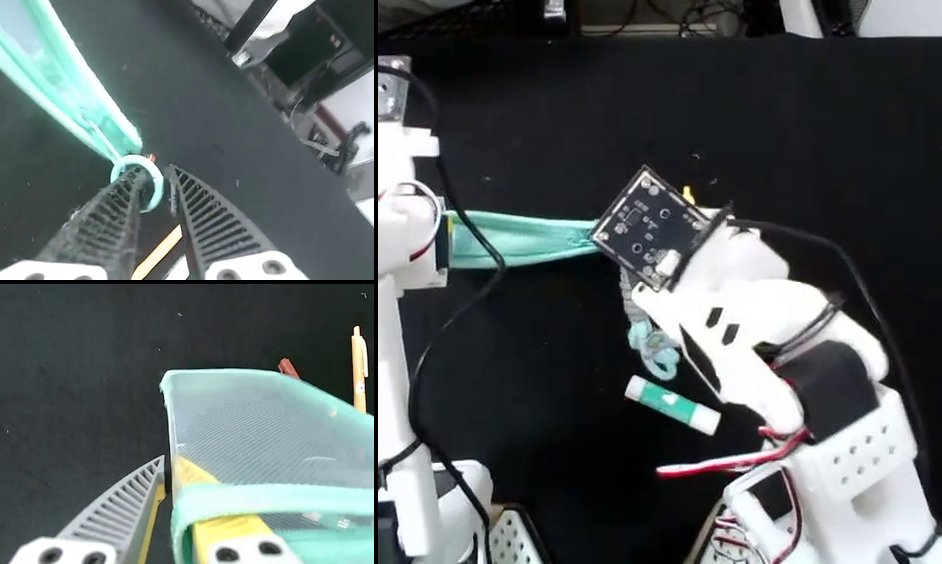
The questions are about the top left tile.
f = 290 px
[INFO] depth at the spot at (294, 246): 385 millimeters
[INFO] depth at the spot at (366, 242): 439 millimeters
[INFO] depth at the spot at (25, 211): 278 millimeters
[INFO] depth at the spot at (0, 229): 264 millimeters
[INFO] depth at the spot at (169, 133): 381 millimeters
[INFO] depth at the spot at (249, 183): 399 millimeters
